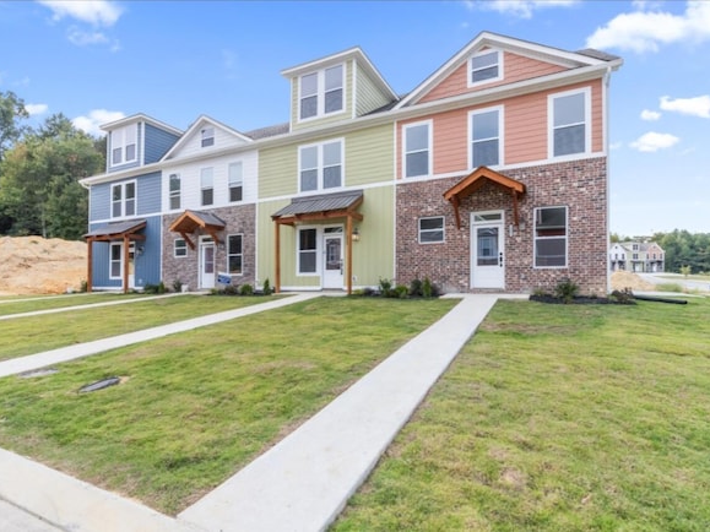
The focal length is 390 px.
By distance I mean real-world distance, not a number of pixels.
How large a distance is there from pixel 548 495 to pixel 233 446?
218 centimetres

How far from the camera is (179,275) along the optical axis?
1736 cm

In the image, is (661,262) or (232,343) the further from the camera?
(661,262)

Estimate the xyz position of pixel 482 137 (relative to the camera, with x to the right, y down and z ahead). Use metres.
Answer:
(3.84, -3.87, 12.05)

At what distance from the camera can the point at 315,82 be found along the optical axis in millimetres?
14848

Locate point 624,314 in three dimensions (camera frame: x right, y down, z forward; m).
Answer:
(5.58, 1.00, 8.35)

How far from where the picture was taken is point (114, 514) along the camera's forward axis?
2.27m

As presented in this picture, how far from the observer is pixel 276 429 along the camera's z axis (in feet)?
10.8

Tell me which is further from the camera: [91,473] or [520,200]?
[520,200]

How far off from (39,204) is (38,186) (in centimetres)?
145

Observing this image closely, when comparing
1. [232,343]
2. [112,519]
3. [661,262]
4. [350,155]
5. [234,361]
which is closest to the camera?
[112,519]

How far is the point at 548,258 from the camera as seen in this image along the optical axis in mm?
11154

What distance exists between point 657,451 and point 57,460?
4423mm

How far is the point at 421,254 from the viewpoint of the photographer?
12632 millimetres

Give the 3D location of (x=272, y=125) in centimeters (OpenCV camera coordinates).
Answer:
(-395, -674, 1878)

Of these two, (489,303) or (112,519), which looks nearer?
(112,519)

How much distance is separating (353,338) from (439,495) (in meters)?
4.26

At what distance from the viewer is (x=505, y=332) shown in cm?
667

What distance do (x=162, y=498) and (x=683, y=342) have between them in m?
7.05

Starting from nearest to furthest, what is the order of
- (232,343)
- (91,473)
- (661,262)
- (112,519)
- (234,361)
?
(112,519) → (91,473) → (234,361) → (232,343) → (661,262)

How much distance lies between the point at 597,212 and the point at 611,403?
841cm

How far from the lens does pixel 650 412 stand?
3485mm

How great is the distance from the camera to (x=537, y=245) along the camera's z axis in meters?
11.3
